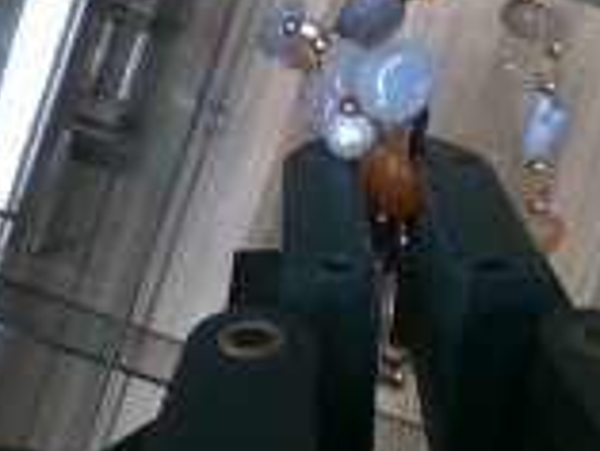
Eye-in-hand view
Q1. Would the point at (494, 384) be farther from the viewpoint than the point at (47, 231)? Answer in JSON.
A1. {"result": false}

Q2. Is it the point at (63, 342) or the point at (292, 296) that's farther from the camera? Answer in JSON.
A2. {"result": "point at (63, 342)"}

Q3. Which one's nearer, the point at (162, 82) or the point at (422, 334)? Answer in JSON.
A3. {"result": "point at (422, 334)"}

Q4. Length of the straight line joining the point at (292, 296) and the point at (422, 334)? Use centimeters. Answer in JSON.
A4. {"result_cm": 2.0}

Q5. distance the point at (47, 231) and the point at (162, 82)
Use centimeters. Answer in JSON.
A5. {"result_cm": 3.8}

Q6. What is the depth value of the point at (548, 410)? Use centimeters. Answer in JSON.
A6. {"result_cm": 7.3}

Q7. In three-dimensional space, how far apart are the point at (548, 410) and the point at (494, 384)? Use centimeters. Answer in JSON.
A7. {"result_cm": 0.9}

